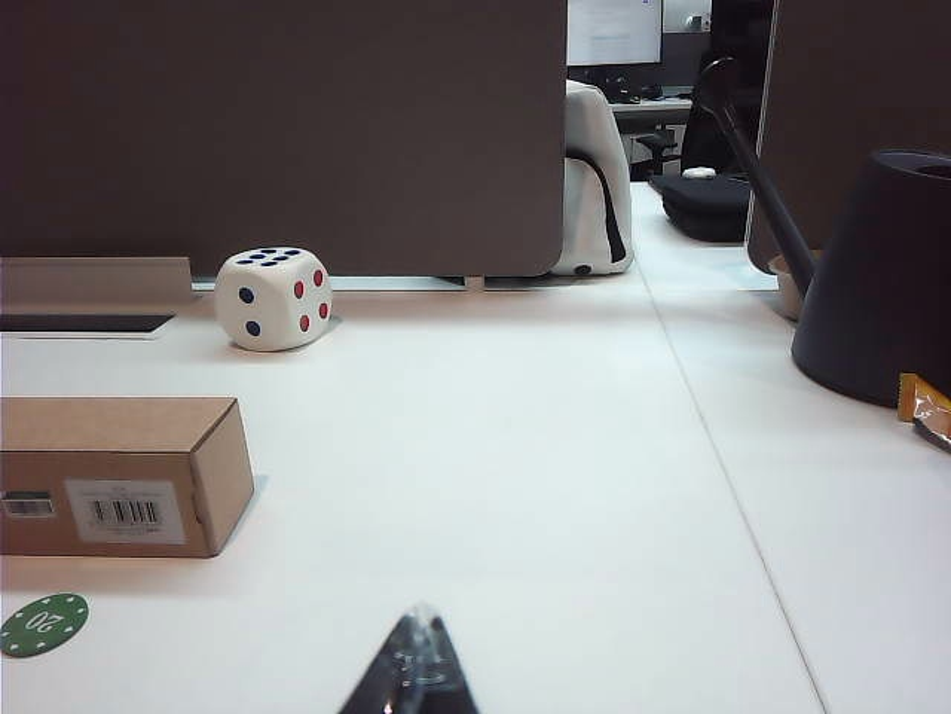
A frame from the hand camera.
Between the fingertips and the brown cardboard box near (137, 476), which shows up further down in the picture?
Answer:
the fingertips
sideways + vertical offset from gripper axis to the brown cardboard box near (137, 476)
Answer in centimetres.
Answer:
left: 17.6 cm / down: 15.7 cm
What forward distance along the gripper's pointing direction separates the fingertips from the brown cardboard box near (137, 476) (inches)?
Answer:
8.0 in
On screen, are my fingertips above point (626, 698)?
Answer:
yes
